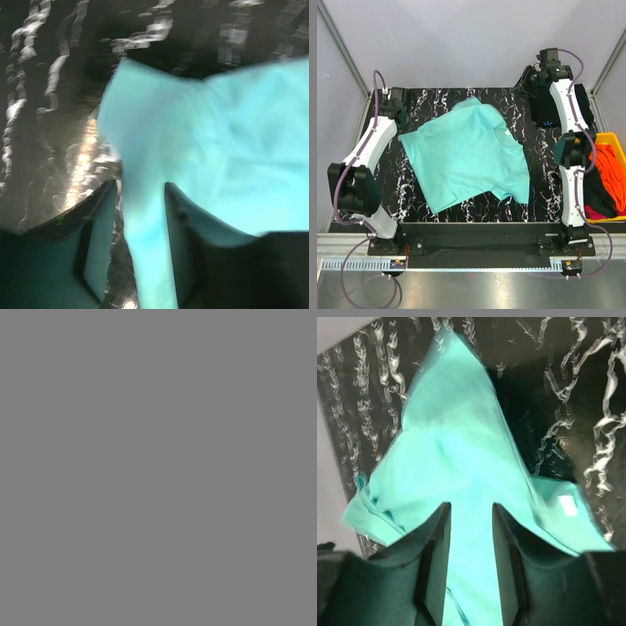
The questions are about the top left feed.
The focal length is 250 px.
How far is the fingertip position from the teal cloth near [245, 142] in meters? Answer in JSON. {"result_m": 0.192}
